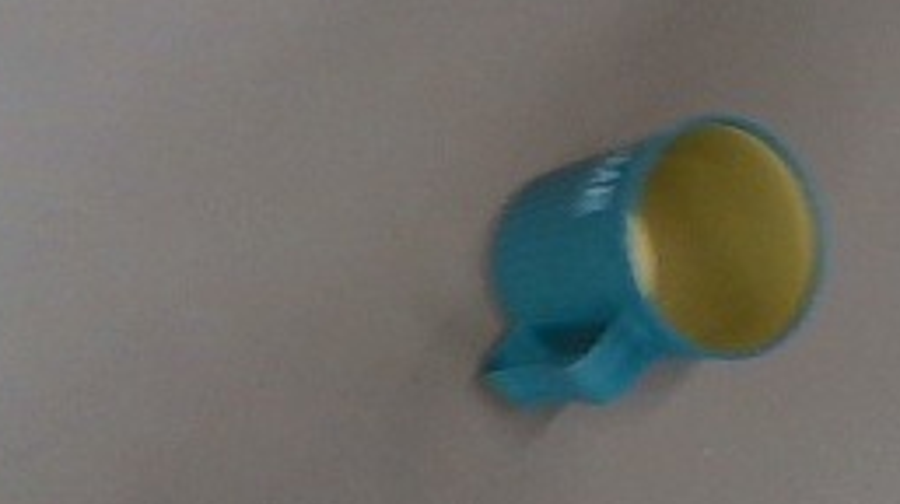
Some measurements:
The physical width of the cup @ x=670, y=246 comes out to 0.074 meters.
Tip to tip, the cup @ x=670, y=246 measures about 0.115 meters.
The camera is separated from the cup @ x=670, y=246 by 0.499 meters.
